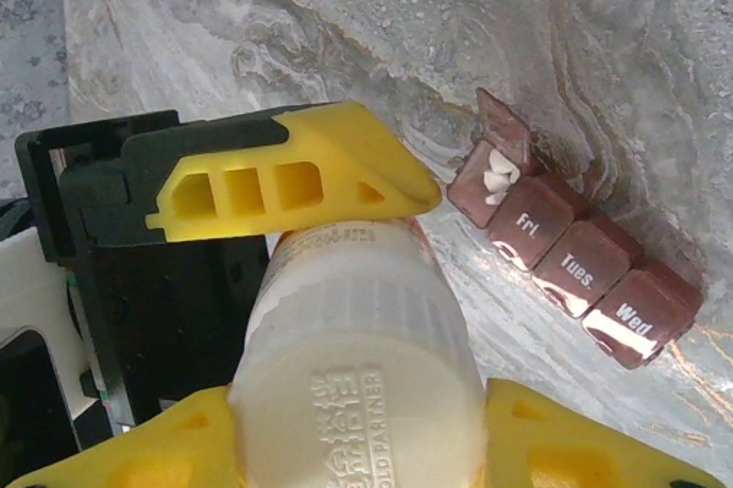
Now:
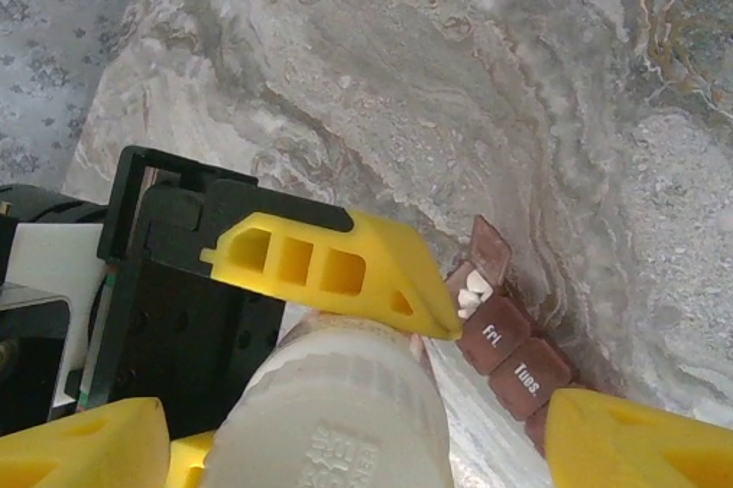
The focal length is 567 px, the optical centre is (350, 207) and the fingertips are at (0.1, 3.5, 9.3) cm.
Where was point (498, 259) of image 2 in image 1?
[516, 137]
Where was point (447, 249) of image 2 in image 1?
[461, 123]
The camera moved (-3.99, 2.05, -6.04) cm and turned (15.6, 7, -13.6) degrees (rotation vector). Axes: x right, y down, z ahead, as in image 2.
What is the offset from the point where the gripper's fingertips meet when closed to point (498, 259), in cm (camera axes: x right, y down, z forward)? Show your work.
Match in image 1: (516, 137)
Lens distortion: small
Without the rotation = (516, 137) rotated by (-15.6, -7, 13.6) degrees = (438, 323)
Shift in y = 323 − 259 = 64 px
Pixels from centre = 323 − 207 = 116 px
Depth = (focal length × move down − pixels from centre × move ahead) ÷ shift = (567 × 2.05 − 116 × (-6.04)) ÷ 64 = (1162.35 − (-700.64)) ÷ 64 = 1862.99 ÷ 64 = 29.1 cm
Right of the camera = (x − centre x) × depth ÷ focal length = (498 − 350) × 29.1 ÷ 567 = 7.6 cm
Down from the camera = (y − centre y) × depth ÷ focal length = (259 − 207) × 29.1 ÷ 567 = 2.7 cm
Offset = (right, down, depth) − fingertips = (7.6, 2.7, 29.1) − (0.1, 3.5, 9.3) = (7.5, -0.8, 19.8) cm
If I closed now, would that point be between the fingertips? no
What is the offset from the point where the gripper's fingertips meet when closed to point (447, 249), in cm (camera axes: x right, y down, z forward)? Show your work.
Match in image 1: (461, 123)
Lens distortion: small
Without the rotation = (461, 123) rotated by (-15.6, -7, 13.6) degrees = (389, 297)
Shift in x = 389 − 447 = -58 px
Pixels from centre = 389 − 350 = 39 px
Depth = (focal length × move right − pixels from centre × move ahead) ÷ shift = (567 × (-3.99) − 39 × (-6.04)) ÷ (-58) = (-2262.33 − (-235.56)) ÷ (-58) = -2026.77 ÷ (-58) = 34.9 cm
Right of the camera = (x − centre x) × depth ÷ focal length = (447 − 350) × 34.9 ÷ 567 = 6.0 cm
Down from the camera = (y − centre y) × depth ÷ focal length = (249 − 207) × 34.9 ÷ 567 = 2.6 cm
Offset = (right, down, depth) − fingertips = (6.0, 2.6, 34.9) − (0.1, 3.5, 9.3) = (5.9, -0.9, 25.6) cm
If I closed now, would that point be between the fingertips? no
